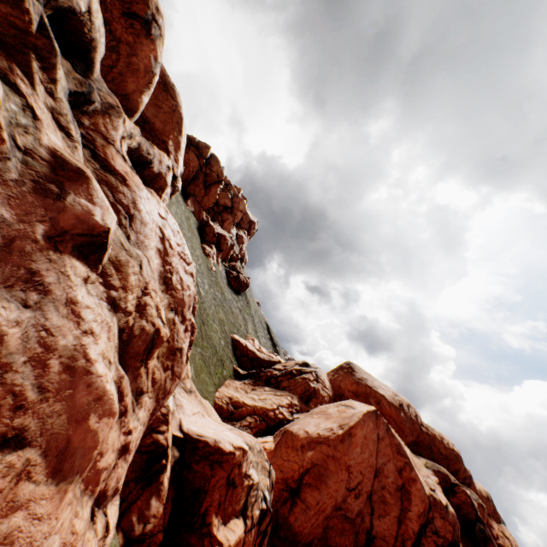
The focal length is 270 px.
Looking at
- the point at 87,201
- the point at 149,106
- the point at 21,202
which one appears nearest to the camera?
the point at 21,202

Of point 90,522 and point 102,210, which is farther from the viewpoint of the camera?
point 90,522

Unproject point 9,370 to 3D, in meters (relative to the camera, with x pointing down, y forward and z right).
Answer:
(0.89, 2.50, -2.41)

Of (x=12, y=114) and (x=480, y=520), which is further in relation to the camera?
(x=480, y=520)

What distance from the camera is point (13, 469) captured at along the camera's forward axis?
258 cm

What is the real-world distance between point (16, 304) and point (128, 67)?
5601 mm

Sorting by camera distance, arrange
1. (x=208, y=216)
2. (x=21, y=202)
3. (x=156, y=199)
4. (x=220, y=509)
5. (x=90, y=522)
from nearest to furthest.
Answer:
(x=21, y=202) → (x=90, y=522) → (x=156, y=199) → (x=220, y=509) → (x=208, y=216)

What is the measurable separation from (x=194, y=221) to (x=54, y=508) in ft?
179

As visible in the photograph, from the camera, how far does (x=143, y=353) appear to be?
15.1 feet

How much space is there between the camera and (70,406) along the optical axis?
10.00ft

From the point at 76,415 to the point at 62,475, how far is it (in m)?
0.62

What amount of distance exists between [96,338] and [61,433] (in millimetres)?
1040

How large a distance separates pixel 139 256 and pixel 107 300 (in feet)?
3.38

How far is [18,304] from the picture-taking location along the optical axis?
8.52 feet

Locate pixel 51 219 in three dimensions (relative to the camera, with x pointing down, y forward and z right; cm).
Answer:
(-56, 283, -229)

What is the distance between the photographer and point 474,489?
3719cm

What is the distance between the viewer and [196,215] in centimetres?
5622

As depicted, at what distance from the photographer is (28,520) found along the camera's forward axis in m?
2.70

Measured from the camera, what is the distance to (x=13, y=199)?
8.30ft

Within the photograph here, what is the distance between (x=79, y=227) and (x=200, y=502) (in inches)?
450

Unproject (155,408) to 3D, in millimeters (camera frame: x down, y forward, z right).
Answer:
(2724, 5500, -2380)

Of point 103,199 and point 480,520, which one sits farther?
point 480,520

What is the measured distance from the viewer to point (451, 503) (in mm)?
29375
